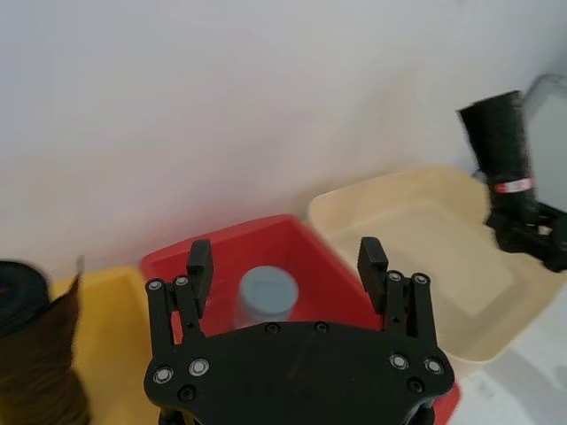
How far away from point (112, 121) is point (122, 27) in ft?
0.229

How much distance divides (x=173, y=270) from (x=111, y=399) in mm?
123

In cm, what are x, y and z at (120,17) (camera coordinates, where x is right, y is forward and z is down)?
(-10.6, 22.5, -12.9)

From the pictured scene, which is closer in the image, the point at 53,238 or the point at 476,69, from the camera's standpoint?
the point at 53,238

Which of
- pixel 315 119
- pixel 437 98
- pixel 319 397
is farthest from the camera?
pixel 437 98

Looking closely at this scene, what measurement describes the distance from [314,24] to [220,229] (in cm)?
23.6

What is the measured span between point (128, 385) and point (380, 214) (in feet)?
1.525

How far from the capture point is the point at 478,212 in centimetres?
61.4

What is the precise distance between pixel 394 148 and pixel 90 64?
0.469 meters

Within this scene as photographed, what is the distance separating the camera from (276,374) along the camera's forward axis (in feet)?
0.337

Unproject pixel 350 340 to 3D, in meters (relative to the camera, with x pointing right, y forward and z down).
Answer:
(0.022, 0.113, 0.041)

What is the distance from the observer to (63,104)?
23.9 cm

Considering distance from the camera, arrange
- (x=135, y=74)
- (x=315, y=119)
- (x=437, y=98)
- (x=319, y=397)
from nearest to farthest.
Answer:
(x=319, y=397) → (x=135, y=74) → (x=315, y=119) → (x=437, y=98)

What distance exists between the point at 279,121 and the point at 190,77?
0.398 feet

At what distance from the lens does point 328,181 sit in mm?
515

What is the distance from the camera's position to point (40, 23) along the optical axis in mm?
203

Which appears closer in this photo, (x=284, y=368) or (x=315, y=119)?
(x=284, y=368)

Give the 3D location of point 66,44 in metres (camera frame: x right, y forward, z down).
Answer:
(-0.136, 0.217, -0.107)

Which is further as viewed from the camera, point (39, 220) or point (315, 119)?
point (315, 119)

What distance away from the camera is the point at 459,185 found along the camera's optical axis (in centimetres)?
63.0

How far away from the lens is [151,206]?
1.120 feet

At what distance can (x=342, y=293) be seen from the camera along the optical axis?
1.264ft

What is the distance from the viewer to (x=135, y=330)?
0.325 meters
